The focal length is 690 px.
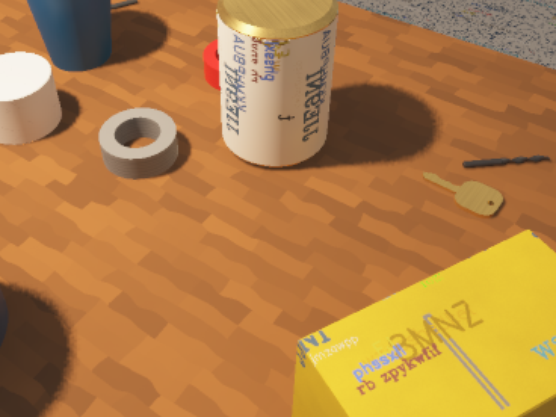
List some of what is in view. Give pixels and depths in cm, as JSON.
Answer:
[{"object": "cup", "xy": [70, 6], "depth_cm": 48.6}, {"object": "can", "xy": [275, 67], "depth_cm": 40.3}]

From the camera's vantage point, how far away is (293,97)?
422mm

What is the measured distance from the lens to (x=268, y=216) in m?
0.44

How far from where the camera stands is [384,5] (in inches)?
81.34

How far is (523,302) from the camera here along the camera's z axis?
30.9cm

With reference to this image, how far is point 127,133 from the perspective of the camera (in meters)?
0.48

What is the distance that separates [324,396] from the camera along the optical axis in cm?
28.9

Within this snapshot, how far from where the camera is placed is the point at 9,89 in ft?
1.50

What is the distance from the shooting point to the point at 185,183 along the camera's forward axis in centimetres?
45.6
